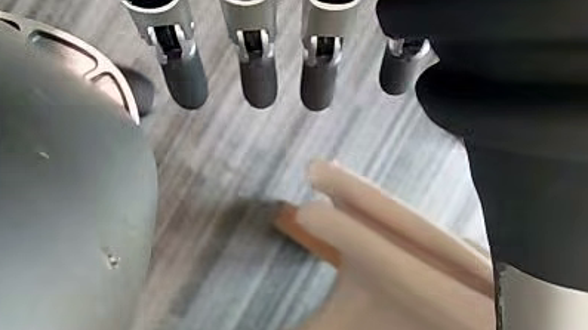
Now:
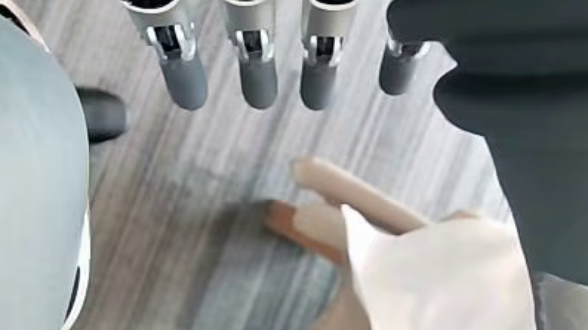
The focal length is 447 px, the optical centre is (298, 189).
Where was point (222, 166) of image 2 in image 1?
[240, 160]
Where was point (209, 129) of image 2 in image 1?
[232, 122]
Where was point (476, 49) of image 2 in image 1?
on the gripper
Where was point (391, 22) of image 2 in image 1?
on the gripper
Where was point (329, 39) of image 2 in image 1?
on the gripper
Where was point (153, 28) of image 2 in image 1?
on the gripper
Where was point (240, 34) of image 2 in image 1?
on the gripper
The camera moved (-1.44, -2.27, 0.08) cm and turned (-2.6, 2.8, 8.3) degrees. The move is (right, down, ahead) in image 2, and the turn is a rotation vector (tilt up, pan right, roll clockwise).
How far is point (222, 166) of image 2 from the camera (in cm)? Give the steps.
Match in image 1: (240, 160)
Lens distortion: small
Without the rotation = (240, 160) rotated by (2.6, -2.8, -8.3) degrees = (212, 150)
Disparity in y = 150 − 166 = -16 px
Pixels from centre = 150 − 189 = -39 px
Depth = (focal length × move down − pixels from centre × move ahead) / disparity = (447 × (-2.27) − (-39) × 0.08) / (-16) = (-1014.69 − (-3.12)) / (-16) = -1011.57 / (-16) = 63.2 cm
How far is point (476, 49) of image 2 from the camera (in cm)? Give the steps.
Match in image 1: it moves with the camera, so can't triangulate
Depth ≈ 6.0 cm
